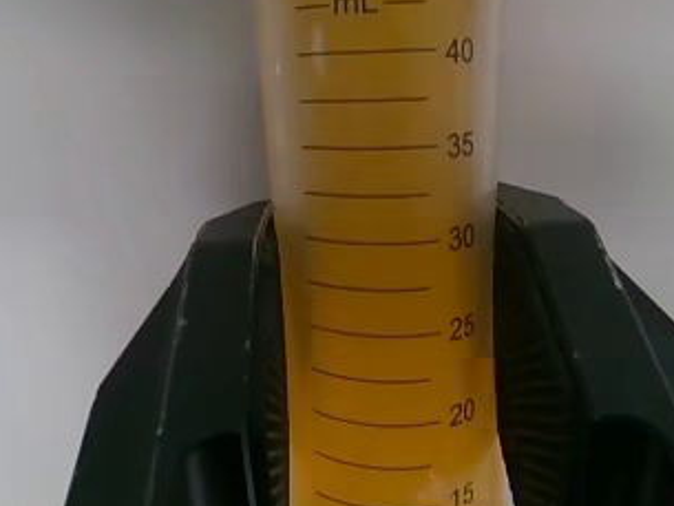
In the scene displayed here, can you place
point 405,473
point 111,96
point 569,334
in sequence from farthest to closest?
point 111,96, point 405,473, point 569,334

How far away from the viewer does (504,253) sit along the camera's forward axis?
0.287 feet

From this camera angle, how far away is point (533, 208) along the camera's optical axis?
89 millimetres

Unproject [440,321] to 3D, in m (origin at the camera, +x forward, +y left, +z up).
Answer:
(0.088, -0.010, -0.007)

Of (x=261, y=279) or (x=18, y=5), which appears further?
(x=18, y=5)

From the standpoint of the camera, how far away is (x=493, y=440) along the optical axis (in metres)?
0.096

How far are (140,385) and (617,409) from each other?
3.6 cm

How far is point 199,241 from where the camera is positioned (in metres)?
0.086

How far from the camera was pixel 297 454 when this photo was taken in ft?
0.322

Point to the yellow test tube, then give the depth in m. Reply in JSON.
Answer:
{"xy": [387, 184], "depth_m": 0.083}

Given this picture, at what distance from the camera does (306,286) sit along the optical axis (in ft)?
0.297

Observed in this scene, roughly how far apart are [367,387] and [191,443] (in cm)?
2.9

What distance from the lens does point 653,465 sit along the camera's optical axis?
6.7 centimetres

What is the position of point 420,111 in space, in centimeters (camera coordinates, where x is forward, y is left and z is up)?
(8.1, -0.8, 1.3)

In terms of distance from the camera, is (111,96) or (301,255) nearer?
(301,255)

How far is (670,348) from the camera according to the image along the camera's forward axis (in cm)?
7.0
